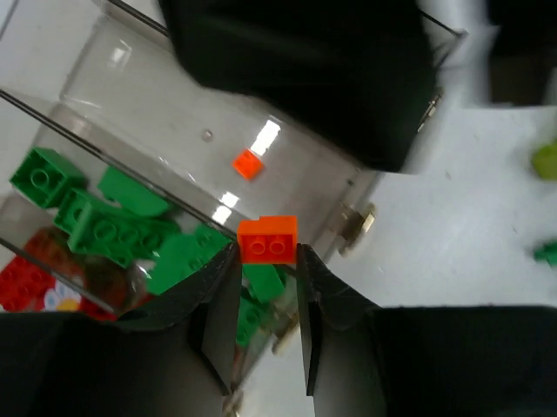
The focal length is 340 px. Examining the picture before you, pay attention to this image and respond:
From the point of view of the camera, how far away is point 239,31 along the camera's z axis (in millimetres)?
63

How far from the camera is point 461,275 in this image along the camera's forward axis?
251 millimetres

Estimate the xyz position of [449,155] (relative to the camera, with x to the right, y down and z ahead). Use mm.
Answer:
(121, -42, 243)

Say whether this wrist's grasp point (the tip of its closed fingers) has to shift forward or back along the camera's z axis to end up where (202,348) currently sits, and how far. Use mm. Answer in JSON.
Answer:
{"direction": "back", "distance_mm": 76}

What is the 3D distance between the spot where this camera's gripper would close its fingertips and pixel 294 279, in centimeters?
8.9

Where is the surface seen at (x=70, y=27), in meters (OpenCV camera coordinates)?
(-0.154, -0.136, 0.245)

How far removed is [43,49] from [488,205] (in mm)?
346

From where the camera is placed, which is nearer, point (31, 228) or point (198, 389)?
point (198, 389)

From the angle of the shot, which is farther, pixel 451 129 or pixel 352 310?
pixel 451 129

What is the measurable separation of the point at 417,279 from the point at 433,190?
6.7 cm

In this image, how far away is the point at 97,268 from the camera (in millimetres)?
233

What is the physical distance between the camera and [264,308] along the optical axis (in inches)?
9.29

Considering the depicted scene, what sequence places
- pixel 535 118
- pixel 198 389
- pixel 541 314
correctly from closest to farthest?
pixel 541 314
pixel 198 389
pixel 535 118

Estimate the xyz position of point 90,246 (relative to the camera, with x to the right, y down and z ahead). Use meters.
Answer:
(-0.119, 0.021, 0.213)

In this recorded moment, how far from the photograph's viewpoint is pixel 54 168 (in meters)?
0.24

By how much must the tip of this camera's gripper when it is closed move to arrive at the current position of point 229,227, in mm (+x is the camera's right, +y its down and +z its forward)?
(-33, -6, 105)

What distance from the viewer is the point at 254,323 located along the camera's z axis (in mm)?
237

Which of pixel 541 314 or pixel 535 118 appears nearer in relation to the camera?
pixel 541 314

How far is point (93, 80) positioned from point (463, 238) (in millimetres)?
296

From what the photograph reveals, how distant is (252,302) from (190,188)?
95 mm

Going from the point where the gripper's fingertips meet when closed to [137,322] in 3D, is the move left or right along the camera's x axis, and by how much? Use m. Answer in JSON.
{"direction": "left", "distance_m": 0.022}

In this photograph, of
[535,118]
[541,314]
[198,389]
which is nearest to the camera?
[541,314]

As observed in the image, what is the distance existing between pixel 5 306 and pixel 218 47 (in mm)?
274

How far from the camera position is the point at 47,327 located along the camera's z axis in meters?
0.03

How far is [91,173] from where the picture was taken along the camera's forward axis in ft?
0.83

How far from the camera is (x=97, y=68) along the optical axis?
24.8cm

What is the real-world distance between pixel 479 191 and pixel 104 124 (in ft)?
0.92
